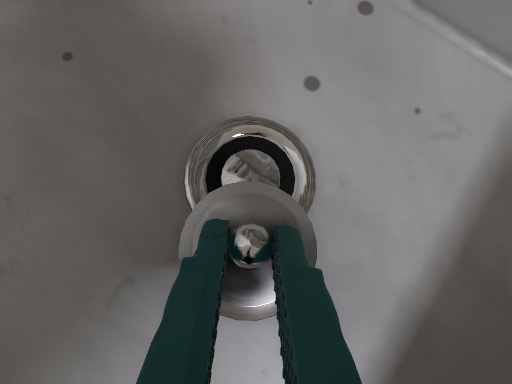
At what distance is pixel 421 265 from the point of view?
24.6 centimetres

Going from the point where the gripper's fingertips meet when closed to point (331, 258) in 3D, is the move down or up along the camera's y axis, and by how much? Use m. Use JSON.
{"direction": "down", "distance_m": 0.023}

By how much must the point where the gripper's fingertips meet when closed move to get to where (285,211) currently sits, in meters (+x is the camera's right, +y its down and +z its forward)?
(0.017, -0.012, 0.013)

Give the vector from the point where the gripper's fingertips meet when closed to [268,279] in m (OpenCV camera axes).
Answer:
(0.008, 0.020, 0.005)

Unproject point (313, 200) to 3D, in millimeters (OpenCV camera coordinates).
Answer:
(40, 6, 251)

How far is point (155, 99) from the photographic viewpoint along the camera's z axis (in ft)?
0.850

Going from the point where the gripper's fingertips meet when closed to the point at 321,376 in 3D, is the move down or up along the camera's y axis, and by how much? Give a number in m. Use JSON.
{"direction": "down", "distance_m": 0.020}

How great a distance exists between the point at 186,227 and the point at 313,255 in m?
0.063

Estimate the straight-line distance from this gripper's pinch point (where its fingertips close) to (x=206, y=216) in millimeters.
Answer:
26

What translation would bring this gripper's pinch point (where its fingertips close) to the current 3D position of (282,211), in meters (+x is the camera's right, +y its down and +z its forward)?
(0.015, -0.012, 0.013)

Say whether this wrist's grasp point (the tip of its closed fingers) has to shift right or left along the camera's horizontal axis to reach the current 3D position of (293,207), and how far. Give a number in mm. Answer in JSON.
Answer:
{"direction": "right", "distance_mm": 21}

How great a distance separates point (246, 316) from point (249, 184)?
6.3 centimetres

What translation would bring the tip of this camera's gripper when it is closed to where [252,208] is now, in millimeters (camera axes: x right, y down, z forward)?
(1, -13, 12)

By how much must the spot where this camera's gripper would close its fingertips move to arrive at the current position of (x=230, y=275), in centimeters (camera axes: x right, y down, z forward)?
(-1.0, 1.8, 0.5)

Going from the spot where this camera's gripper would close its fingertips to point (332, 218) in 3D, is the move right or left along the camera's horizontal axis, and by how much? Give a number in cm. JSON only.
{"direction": "right", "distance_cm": 5.5}

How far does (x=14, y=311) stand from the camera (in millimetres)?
226

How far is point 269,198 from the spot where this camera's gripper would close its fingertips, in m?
0.025

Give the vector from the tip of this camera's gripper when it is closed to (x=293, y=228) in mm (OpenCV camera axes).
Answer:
(19, -5, -6)

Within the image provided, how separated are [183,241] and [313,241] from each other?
6.3 cm

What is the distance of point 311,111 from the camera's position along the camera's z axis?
0.264 m
